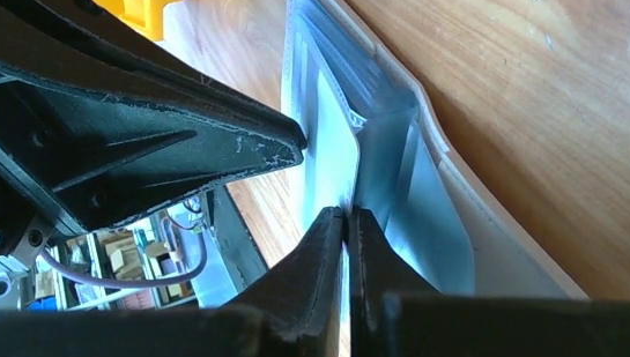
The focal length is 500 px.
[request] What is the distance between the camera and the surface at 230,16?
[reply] 27.3 cm
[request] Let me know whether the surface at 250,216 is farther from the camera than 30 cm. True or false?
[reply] true
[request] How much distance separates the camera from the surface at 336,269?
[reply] 10.1 cm
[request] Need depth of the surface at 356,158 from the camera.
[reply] 13.4 cm
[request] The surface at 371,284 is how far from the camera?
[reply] 8.6 cm
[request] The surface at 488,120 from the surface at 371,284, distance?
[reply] 4.9 cm
